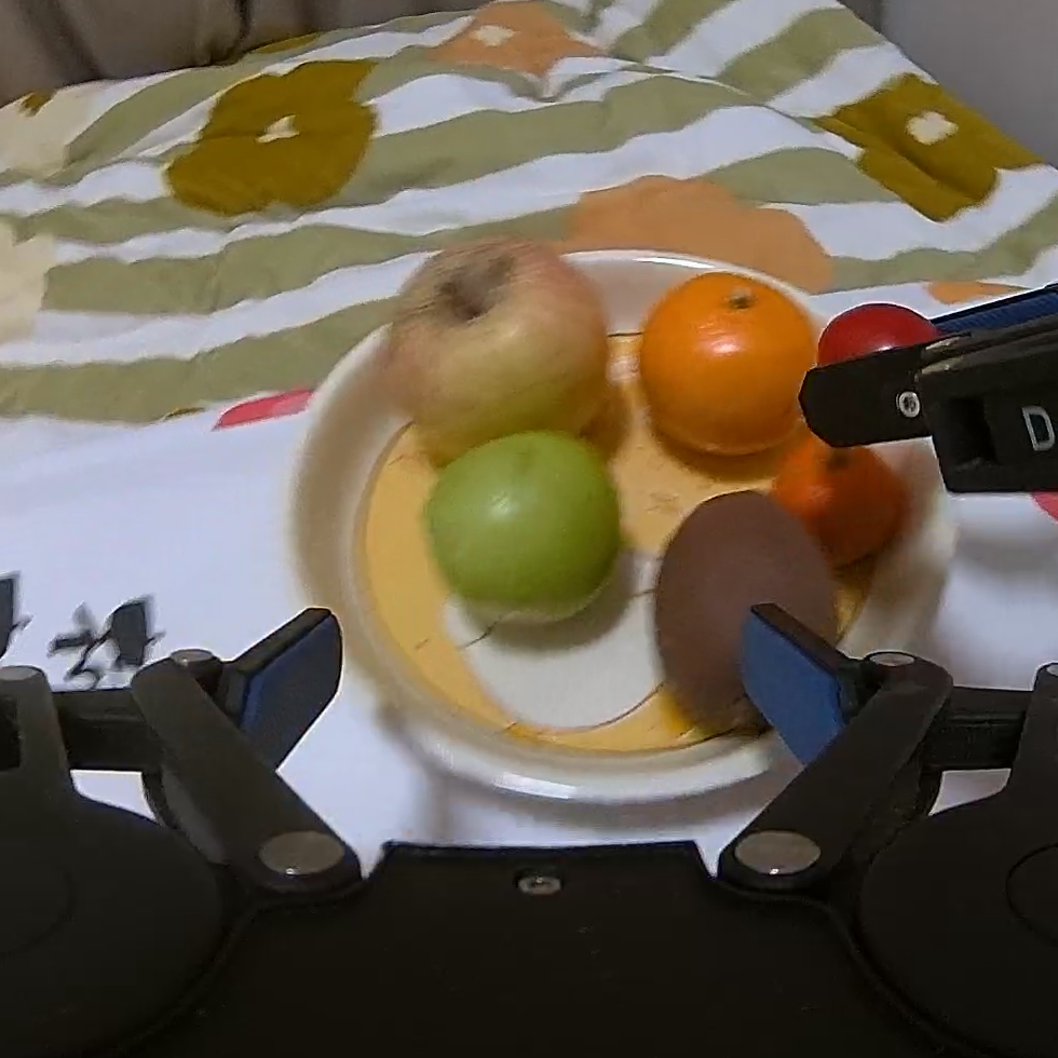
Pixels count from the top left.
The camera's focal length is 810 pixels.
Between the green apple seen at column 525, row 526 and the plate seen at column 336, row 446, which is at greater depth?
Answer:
plate
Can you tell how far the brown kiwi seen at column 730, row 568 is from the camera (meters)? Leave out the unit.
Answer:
0.178
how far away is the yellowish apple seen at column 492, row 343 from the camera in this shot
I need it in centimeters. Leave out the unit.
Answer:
22.5
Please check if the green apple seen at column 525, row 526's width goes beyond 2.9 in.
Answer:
No
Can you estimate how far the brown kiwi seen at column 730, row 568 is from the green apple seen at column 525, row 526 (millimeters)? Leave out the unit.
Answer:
53
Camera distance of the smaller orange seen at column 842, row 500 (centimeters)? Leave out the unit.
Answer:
21.4
